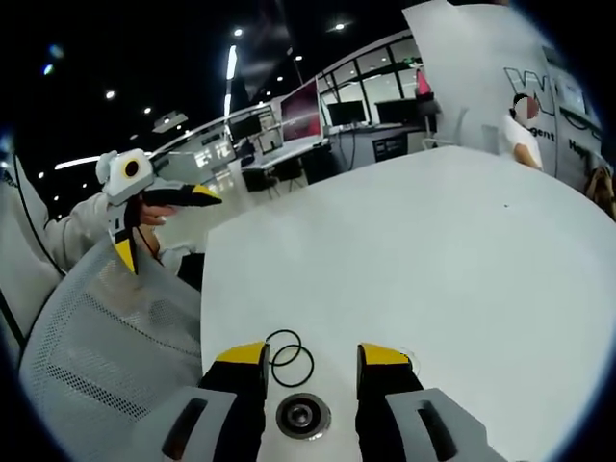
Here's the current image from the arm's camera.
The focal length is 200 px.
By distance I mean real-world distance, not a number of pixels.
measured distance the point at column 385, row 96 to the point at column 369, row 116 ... 0.68 m
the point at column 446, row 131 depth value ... 1.63 m
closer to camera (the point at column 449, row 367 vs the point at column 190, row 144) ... the point at column 449, row 367
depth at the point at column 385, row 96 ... 2.74 m
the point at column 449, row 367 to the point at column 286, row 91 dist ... 5.96 m
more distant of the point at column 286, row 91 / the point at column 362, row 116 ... the point at column 286, row 91
